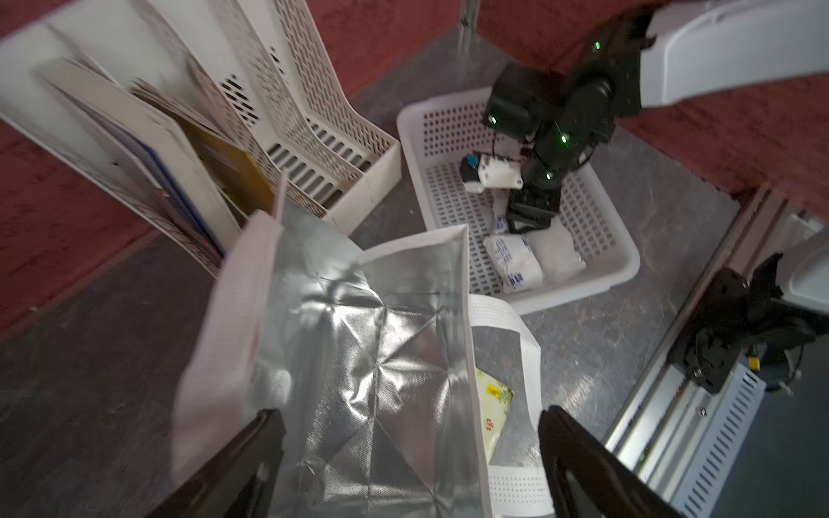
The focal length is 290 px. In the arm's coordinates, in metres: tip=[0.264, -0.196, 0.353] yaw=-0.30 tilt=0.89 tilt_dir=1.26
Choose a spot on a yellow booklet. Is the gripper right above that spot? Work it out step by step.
Yellow booklet: at (214, 146)
Spot straight below the gripper: (409, 400)
Offset right in the image: about -0.210 m
Offset up in the image: about 0.236 m
Image right, in the arm's axes = (cos(yaw), sin(yaw)) = (cos(-0.30), sin(-0.30)) = (0.955, -0.296)
Image up, in the arm's axes = (-sin(yaw), cos(yaw)) = (0.296, 0.955)
Move = offset right * image right + offset up * image up = -0.210 * (0.955, -0.296) + 0.236 * (0.296, 0.955) = (-0.131, 0.288) m
Target = tip + move = (0.264, -0.196) + (-0.131, 0.288) = (0.133, 0.092) m
Distance to move = sqrt((-0.131)^2 + 0.288^2) = 0.316 m
Lined up (within 0.02 m)? 0.316 >= 0.02, so no
